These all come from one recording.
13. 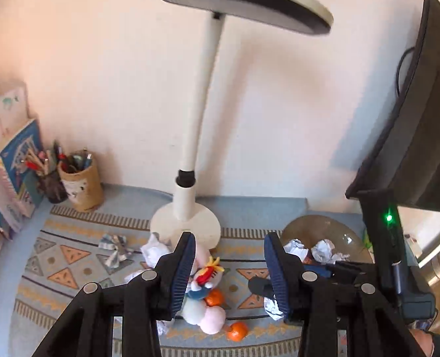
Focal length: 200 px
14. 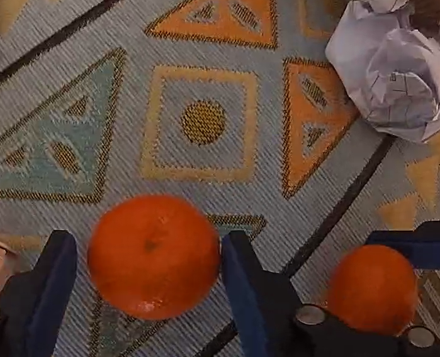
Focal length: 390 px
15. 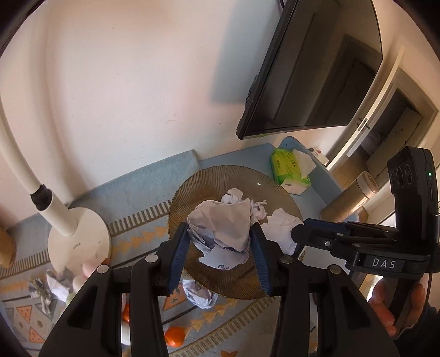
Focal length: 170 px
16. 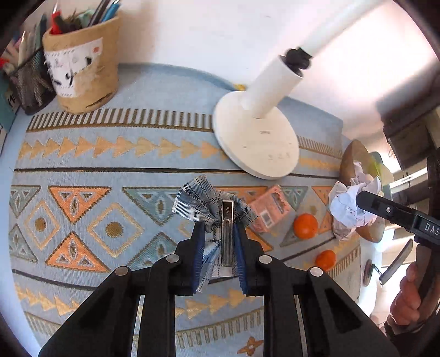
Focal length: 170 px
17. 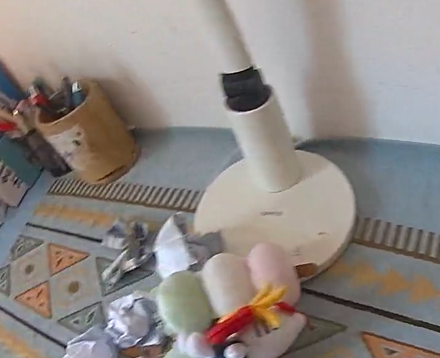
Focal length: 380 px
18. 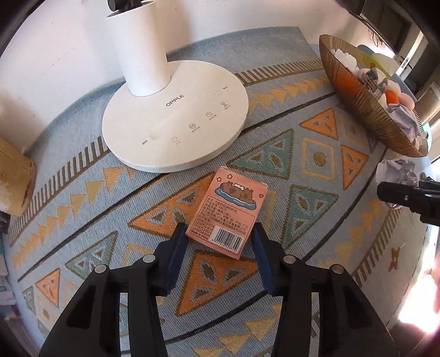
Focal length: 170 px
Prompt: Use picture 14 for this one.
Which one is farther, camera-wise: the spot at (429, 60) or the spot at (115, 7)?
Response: spot at (115, 7)

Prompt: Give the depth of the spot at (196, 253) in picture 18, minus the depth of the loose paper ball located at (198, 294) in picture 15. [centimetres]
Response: -9.2

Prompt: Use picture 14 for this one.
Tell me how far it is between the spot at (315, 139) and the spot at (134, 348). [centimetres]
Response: 10.8

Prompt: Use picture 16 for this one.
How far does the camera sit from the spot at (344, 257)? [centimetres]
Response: 27.5

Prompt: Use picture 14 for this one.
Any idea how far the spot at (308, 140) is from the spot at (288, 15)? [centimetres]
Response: 6.1

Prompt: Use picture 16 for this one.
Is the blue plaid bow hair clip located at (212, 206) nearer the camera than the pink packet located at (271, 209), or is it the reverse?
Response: blue plaid bow hair clip

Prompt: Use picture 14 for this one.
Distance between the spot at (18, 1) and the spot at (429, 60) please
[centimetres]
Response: 16.5

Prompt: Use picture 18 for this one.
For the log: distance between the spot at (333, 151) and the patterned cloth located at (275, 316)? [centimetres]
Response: 17.9

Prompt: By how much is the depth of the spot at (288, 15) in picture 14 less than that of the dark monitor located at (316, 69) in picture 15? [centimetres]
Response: 6.6

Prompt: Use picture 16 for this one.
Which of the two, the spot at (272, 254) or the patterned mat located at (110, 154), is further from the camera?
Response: spot at (272, 254)

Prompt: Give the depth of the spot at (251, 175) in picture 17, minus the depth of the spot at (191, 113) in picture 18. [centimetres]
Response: 25.3

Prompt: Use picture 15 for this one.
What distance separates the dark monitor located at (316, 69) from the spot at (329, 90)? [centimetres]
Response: 14.6

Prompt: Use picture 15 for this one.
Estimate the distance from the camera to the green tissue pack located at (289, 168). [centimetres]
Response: 44.4

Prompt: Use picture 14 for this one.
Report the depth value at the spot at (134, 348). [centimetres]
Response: 12.5

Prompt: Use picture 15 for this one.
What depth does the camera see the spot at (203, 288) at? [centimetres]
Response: 22.4

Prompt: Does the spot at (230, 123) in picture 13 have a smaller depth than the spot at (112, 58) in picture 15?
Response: no

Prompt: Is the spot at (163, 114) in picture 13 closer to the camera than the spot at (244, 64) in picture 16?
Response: no

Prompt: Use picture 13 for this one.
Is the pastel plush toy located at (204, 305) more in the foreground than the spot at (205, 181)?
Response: yes

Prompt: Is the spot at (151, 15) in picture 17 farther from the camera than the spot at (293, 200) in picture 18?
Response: yes

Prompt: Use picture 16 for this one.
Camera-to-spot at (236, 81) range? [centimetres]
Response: 25.9

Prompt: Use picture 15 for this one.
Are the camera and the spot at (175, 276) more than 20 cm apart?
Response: no

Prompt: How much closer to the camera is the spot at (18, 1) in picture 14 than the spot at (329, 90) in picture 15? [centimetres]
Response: 19.8

